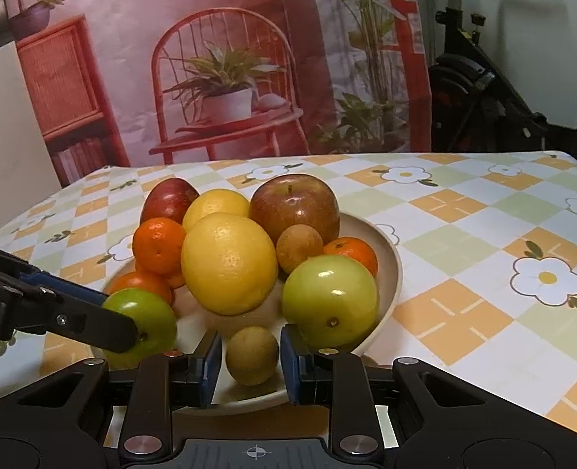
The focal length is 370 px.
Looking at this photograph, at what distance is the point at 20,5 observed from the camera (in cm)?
62.7

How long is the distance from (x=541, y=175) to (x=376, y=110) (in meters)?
0.87

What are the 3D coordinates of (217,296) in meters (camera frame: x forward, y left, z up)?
(0.193, 0.038, -0.033)

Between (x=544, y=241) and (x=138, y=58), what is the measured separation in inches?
37.51

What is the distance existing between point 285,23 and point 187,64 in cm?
30.4

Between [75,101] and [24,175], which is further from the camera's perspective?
[24,175]

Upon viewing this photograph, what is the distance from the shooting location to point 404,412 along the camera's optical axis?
75 millimetres

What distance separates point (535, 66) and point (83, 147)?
4.990ft

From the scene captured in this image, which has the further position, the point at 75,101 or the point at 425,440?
the point at 75,101

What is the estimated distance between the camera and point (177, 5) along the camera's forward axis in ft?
2.64

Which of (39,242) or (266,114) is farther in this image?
(266,114)

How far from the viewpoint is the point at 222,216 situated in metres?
0.21

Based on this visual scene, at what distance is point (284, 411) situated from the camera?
5.55 inches

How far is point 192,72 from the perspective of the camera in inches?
35.30

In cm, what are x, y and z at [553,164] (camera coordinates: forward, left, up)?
(36.3, -33.1, 9.0)

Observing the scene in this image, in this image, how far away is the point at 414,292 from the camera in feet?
0.71

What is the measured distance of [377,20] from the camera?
1.01 metres
